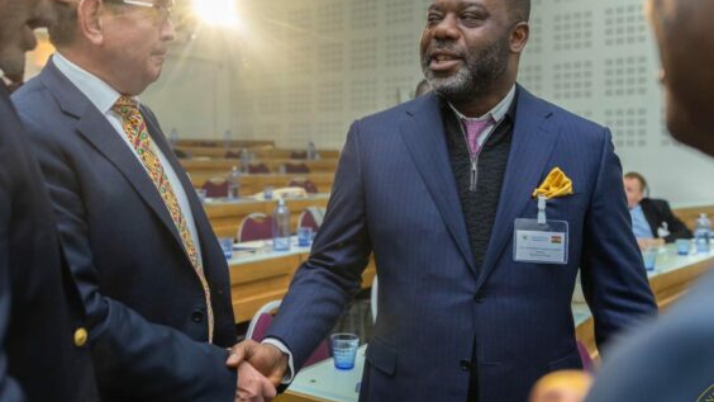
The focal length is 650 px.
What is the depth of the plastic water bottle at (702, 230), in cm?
533.6
